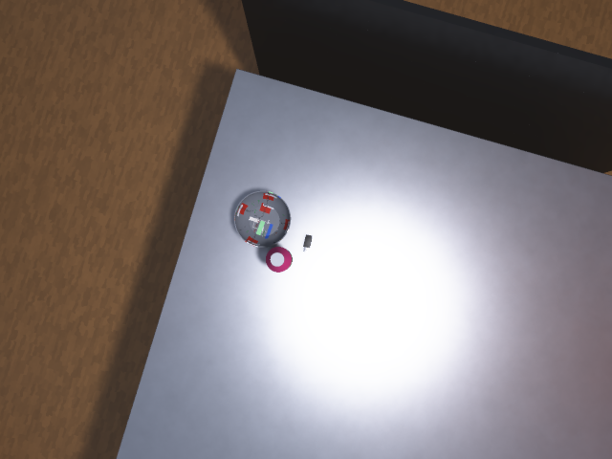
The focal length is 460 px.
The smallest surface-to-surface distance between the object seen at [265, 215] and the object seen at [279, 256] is 0.8 centimetres.
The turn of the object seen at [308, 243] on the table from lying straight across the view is 77 degrees.
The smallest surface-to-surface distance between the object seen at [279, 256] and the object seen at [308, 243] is 3.0 centimetres.
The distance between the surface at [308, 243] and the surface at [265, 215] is 12.9 centimetres.
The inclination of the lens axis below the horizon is 86 degrees.
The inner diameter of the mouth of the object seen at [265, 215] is 13.2 centimetres.
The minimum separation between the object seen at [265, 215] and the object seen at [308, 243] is 5.4 centimetres.
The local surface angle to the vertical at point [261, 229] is 89 degrees.
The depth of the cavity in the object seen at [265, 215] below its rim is 5.4 centimetres.
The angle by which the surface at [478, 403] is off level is 0 degrees.
